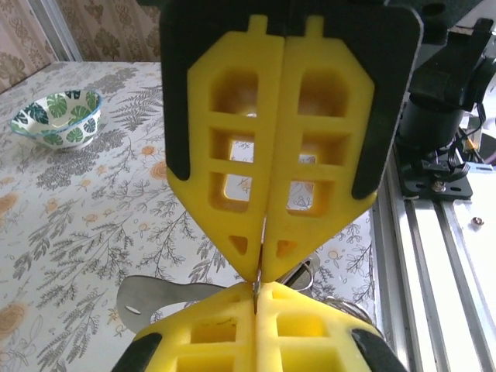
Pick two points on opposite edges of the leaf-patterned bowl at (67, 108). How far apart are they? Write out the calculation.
Actual size ≈ 11.7 cm
Edges: (12, 119), (99, 119)
Size in the image = 99 - 12 = 87 px
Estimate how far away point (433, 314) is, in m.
0.242
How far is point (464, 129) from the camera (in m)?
0.402
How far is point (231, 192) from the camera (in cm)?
35.6
